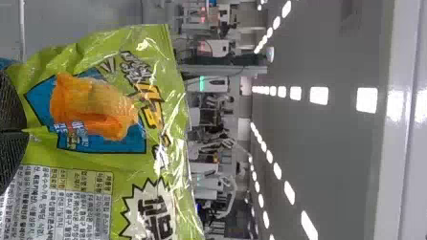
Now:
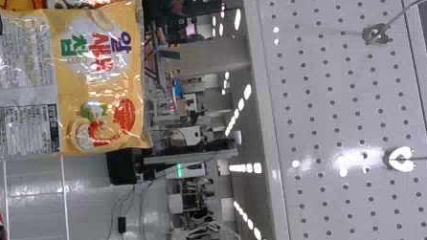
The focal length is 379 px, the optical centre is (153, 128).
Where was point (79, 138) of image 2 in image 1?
out of view
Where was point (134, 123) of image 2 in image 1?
out of view
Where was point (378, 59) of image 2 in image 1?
out of view
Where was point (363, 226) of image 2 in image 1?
out of view
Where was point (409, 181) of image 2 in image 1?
out of view
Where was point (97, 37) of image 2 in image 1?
out of view
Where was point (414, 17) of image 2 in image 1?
out of view
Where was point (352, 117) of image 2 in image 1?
out of view
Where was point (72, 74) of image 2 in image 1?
out of view
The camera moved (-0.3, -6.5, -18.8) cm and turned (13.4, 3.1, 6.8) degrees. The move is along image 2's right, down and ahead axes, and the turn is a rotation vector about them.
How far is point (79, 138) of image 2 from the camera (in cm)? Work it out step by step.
Same point in image 1: out of view, so can't triangulate
Estimated depth: about 42.3 cm
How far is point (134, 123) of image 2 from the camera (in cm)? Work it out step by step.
Same point in image 1: out of view, so can't triangulate
Estimated depth: about 46.0 cm
